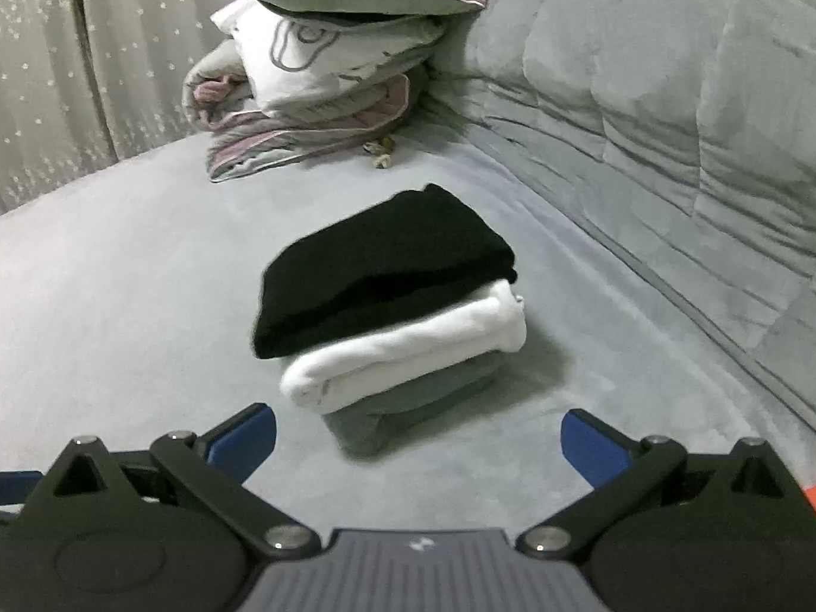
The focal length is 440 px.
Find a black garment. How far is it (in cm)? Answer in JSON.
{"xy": [415, 253], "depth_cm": 28.8}
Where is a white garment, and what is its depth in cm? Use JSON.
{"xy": [340, 374], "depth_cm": 27.5}
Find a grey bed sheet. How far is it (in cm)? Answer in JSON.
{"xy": [102, 309], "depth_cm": 48.7}
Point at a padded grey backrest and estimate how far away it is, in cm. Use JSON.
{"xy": [682, 76], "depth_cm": 31.2}
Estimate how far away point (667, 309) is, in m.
0.357
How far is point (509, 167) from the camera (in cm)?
61.5
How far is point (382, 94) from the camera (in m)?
0.820
